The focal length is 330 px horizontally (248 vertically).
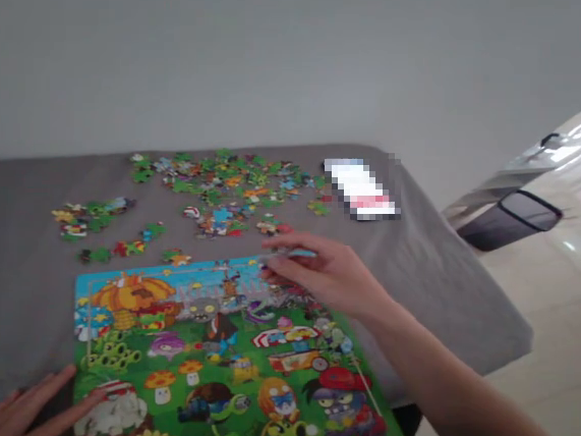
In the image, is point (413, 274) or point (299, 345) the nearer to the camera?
point (299, 345)

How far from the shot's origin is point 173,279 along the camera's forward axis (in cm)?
36.8

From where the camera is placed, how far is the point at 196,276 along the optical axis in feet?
1.241

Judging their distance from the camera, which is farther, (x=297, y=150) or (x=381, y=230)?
(x=297, y=150)

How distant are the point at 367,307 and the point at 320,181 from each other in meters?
0.330

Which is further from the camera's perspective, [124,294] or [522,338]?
[522,338]

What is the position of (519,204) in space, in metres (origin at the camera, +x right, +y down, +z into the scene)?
(0.833, -0.056, 1.311)

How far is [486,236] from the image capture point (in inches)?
53.97

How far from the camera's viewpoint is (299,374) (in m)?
0.322

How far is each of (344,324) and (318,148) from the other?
1.293 ft

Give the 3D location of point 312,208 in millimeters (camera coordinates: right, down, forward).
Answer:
(31, -18, 503)

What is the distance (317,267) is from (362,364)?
6.29 inches

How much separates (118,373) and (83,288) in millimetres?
126

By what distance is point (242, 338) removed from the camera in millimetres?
336

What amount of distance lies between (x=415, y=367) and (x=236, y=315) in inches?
7.37

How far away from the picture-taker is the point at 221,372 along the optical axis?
1.000 ft

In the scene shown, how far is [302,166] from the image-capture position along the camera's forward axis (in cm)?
56.5

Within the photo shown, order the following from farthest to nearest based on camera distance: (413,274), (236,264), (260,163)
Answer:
(260,163) → (413,274) → (236,264)

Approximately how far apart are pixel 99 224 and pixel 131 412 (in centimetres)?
27.8

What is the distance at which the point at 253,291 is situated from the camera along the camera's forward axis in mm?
381

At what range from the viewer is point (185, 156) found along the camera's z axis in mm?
512

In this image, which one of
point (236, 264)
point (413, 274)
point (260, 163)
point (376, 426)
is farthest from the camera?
point (260, 163)

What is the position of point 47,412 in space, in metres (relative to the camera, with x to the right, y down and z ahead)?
(-0.204, 0.217, 0.231)
